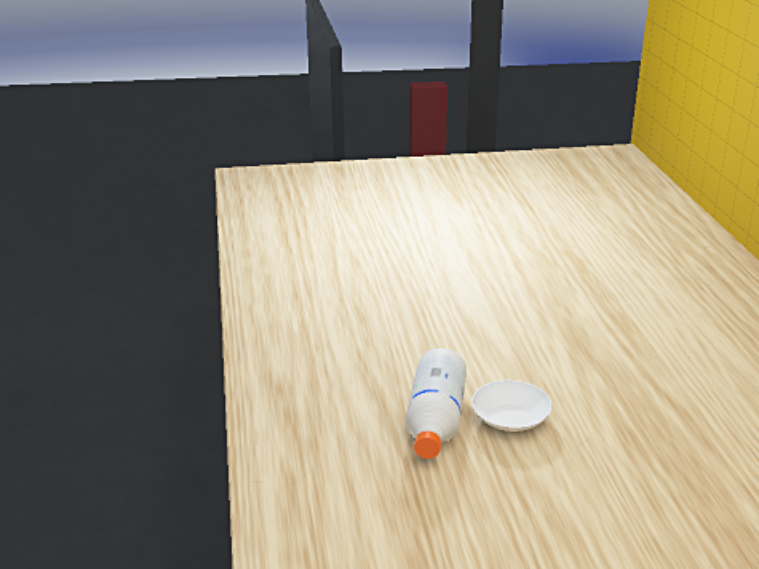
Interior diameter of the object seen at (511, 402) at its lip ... 10 cm
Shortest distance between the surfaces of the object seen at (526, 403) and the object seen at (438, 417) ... 1 cm
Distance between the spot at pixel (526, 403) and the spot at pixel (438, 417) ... 15 cm
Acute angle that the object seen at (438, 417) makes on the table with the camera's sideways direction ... 81 deg
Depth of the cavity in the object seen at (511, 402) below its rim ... 2 cm
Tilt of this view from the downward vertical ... 61 deg
